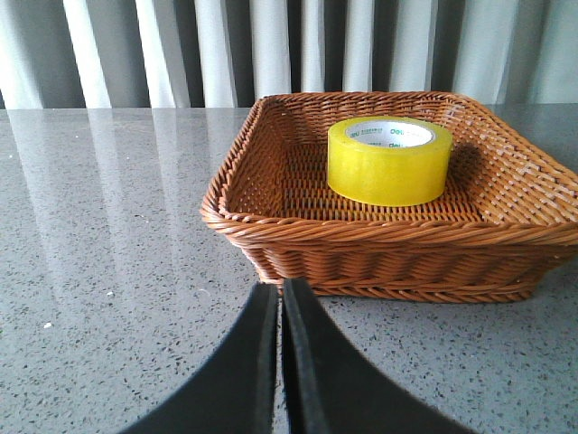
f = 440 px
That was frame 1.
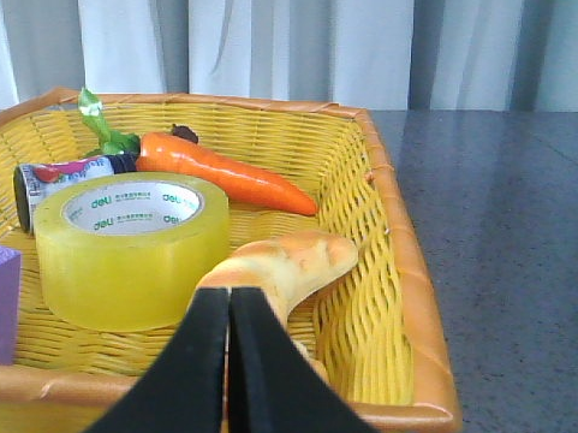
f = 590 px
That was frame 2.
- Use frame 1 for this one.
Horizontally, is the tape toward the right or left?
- Right.
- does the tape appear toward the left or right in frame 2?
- Left.
